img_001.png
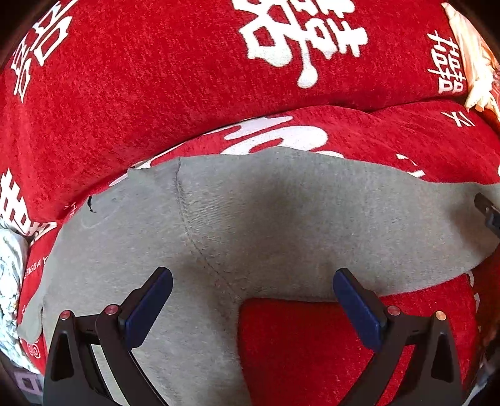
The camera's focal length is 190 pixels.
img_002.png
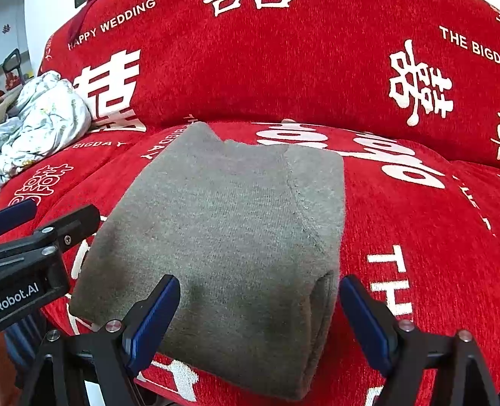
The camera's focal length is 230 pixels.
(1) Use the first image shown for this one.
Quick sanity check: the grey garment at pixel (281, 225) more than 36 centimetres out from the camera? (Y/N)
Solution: N
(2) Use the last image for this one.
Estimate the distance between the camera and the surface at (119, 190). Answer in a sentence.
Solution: Seen from the camera, the surface at (119, 190) lies at a depth of 31.0 centimetres.
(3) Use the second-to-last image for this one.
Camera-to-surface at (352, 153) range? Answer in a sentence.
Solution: The surface at (352, 153) has a depth from the camera of 19.2 centimetres.
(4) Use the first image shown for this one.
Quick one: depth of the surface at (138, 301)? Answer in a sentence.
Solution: The surface at (138, 301) appears at a camera distance of 7.0 centimetres.
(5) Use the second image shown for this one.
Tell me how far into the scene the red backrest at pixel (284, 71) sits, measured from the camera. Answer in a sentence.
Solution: Seen from the camera, the red backrest at pixel (284, 71) lies at a depth of 44.4 centimetres.
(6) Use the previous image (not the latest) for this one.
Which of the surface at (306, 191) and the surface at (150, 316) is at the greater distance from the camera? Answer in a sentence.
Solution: Ranking the surface at (306, 191) and the surface at (150, 316) by depth, the farther comes out as the surface at (306, 191).
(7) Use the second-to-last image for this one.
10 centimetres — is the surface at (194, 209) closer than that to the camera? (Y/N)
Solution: N
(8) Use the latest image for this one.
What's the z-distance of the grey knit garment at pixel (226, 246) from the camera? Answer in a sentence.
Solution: From the lens, the grey knit garment at pixel (226, 246) is about 15.6 centimetres away.
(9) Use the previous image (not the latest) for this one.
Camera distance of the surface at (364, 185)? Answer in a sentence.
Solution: The camera depth at the surface at (364, 185) is 15.7 centimetres.
